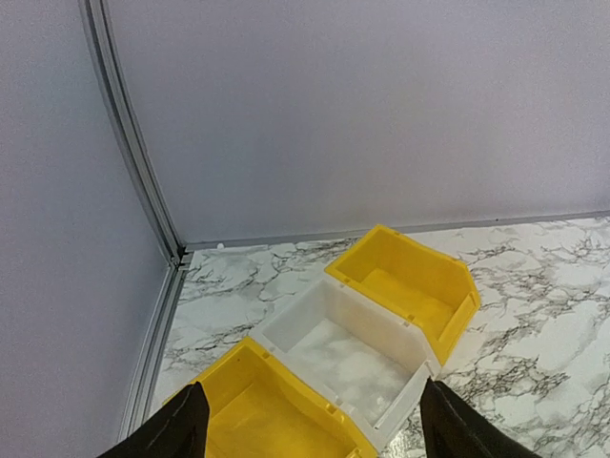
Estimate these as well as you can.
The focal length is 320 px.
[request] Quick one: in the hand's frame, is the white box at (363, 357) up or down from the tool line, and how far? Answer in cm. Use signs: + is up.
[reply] -20.7
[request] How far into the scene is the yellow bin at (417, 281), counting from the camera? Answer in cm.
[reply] 44.4
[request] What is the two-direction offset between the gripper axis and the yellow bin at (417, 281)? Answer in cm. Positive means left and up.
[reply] -15.2, -15.9
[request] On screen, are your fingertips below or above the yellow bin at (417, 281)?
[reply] below
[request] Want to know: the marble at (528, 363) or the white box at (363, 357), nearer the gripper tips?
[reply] white box
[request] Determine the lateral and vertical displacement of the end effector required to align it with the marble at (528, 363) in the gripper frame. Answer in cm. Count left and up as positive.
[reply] -28.5, -20.4
